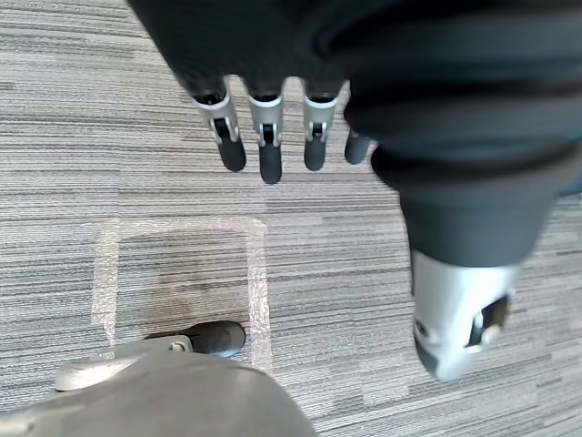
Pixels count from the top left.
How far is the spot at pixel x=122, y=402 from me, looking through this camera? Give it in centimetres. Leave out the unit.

14

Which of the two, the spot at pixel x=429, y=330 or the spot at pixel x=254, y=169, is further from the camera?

spot at pixel x=254, y=169

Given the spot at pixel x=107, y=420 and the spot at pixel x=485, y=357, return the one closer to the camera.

spot at pixel x=107, y=420

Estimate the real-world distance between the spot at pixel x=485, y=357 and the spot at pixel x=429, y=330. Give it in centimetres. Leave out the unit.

75

